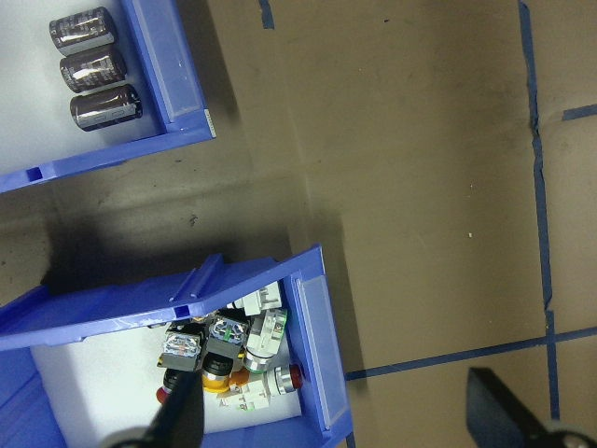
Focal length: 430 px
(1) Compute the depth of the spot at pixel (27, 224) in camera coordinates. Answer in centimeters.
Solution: 44.5
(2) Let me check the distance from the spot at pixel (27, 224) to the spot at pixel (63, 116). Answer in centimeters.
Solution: 12.3
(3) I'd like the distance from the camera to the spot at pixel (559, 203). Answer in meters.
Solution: 0.445
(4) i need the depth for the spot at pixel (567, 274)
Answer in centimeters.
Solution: 46.1
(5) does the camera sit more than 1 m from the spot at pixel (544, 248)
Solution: no
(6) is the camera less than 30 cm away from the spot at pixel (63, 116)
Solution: no
